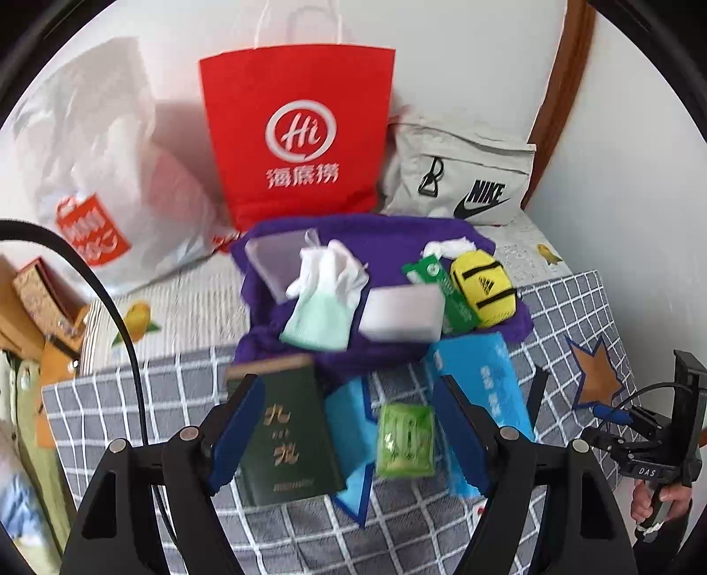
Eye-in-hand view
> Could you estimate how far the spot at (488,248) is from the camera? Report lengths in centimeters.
Approx. 37 centimeters
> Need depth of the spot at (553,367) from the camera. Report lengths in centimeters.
Approx. 30 centimeters
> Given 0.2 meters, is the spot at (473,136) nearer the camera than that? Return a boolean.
False
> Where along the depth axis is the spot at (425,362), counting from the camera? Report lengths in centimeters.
Approx. 28 centimeters
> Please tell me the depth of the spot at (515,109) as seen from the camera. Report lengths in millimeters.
Approx. 424 millimeters
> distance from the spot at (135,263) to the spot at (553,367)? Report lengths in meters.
Approx. 0.58 meters
